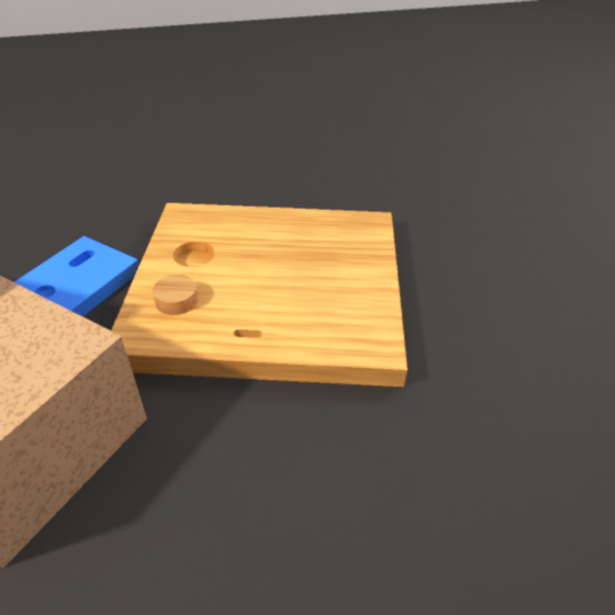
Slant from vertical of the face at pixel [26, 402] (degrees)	90
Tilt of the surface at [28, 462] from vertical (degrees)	0
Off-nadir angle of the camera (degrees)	47
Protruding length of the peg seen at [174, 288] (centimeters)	1
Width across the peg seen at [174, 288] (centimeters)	2
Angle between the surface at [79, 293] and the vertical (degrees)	89
